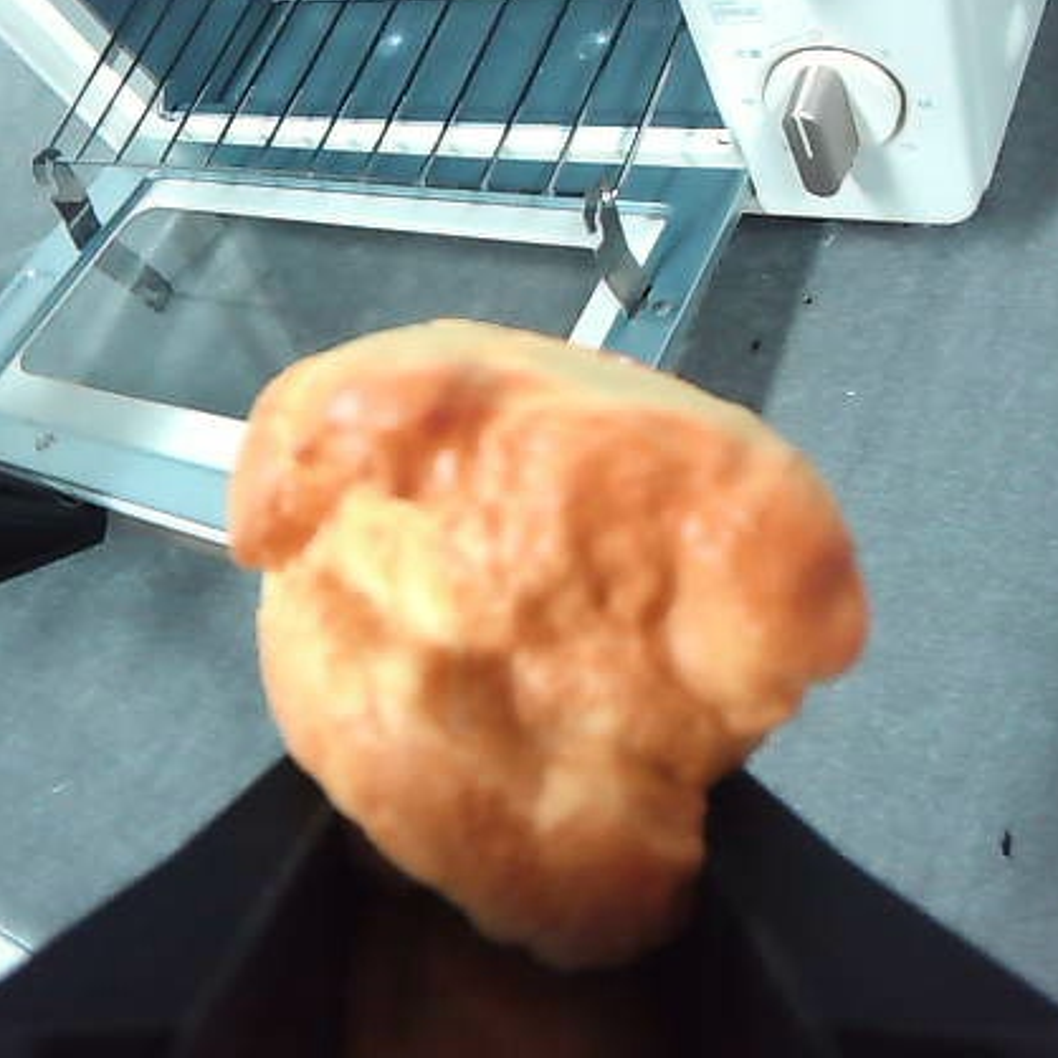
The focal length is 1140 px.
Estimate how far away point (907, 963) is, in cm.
7.2
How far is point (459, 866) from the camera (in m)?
0.079
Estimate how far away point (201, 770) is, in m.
0.383
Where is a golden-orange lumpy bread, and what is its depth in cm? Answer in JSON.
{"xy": [560, 578], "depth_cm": 8.1}
